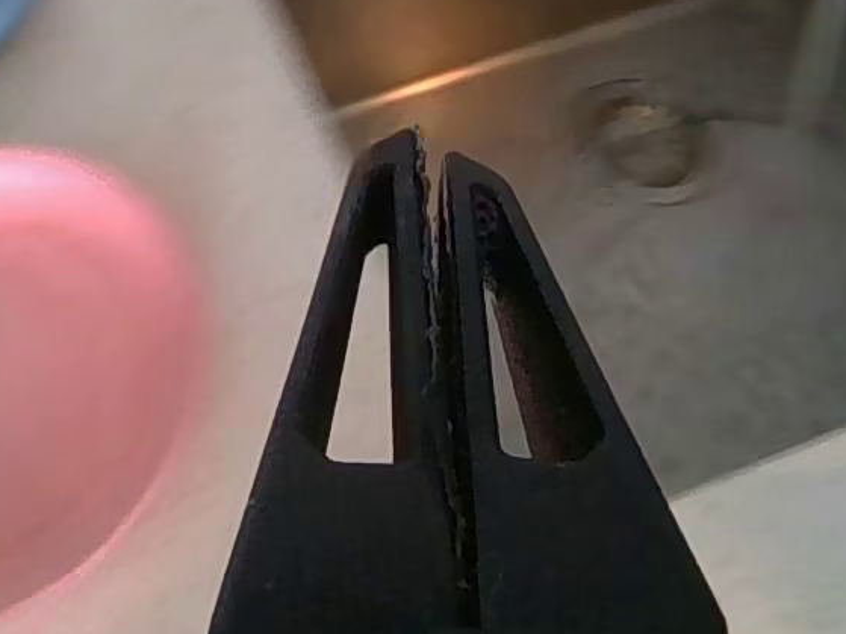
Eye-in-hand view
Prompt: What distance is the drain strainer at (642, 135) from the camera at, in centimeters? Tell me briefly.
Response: In camera coordinates, the drain strainer at (642, 135) has a depth of 70.8 centimeters.

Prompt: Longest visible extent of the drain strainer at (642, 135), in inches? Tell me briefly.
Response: Measured end to end, the drain strainer at (642, 135) is approximately 3.9 inches.

